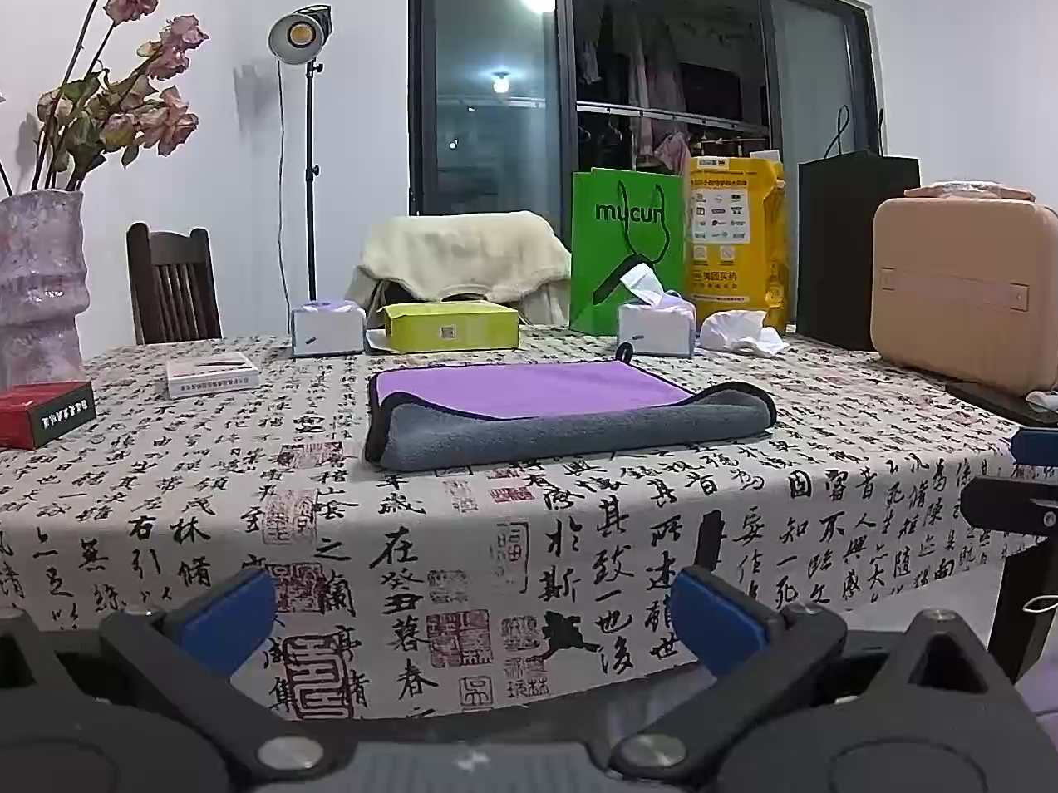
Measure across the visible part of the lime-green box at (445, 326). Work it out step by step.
True span ~ 18.1 cm
Opposite edges: (384, 329), (518, 323)
Apparent span = sqrt((518 - 384)**2 + (329 - 323)**2) = 134 px
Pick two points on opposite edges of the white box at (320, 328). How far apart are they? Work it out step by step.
True span ~ 9.8 cm
Opposite edges: (291, 330), (364, 326)
Apparent span = sqrt((364 - 291)**2 + (330 - 326)**2) = 73 px
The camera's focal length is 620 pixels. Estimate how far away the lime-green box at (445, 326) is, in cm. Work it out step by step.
Distance from the camera = focal length * true span / apparent span = 620 * 18.1 / 134 = 83.7 cm
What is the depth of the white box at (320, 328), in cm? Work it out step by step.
Distance from the camera = focal length * true span / apparent span = 620 * 9.8 / 73 = 83.2 cm
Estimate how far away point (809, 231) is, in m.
0.99
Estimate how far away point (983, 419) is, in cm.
46.9
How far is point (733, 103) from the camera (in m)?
3.24
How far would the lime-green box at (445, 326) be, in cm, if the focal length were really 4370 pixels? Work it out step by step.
Distance from the camera = focal length * true span / apparent span = 4370 * 18.1 / 134 = 590.3 cm
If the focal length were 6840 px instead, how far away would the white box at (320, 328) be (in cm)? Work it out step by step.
Distance from the camera = focal length * true span / apparent span = 6840 * 9.8 / 73 = 918.2 cm
